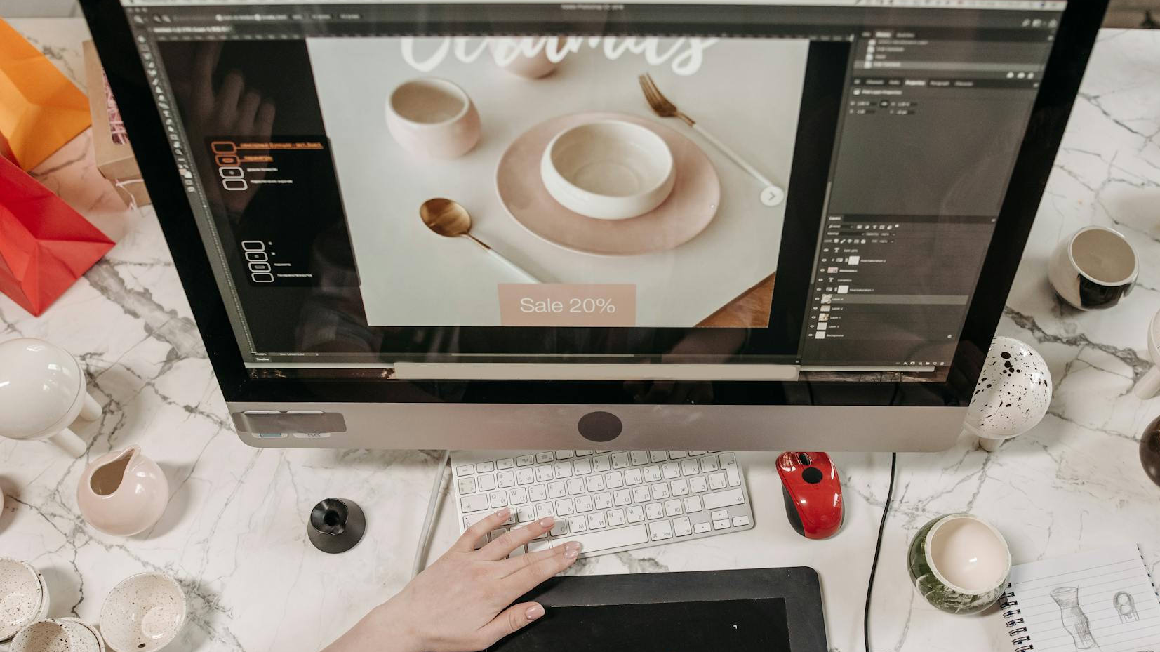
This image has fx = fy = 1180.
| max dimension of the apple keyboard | 27.4 centimeters. |
